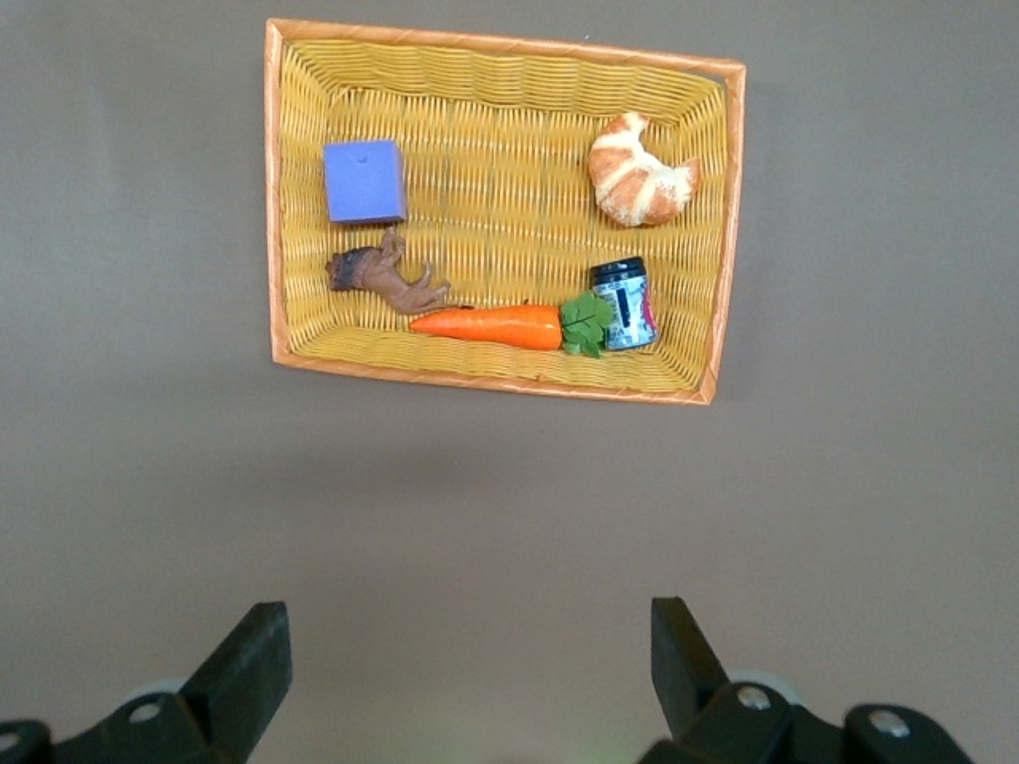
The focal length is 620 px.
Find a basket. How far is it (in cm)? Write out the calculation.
Position in the image: (494, 118)
Opposite edges: (267, 194), (735, 233)
Apparent size = sqrt((735 - 267)^2 + (233 - 194)^2) = 470 px
True size ≈ 39.3 cm
Depth = focal length * true size / apparent size = 620 * 39.3 / 470 = 51.8 cm
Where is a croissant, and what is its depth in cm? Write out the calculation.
Position in the image: (642, 191)
Opposite edges: (596, 140), (682, 211)
Apparent size = sqrt((682 - 596)^2 + (211 - 140)^2) = 112 px
True size ≈ 9.6 cm
Depth = focal length * true size / apparent size = 620 * 9.6 / 112 = 53.1 cm
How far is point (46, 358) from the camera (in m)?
0.605
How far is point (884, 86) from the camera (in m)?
0.554
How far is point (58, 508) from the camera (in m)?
0.627
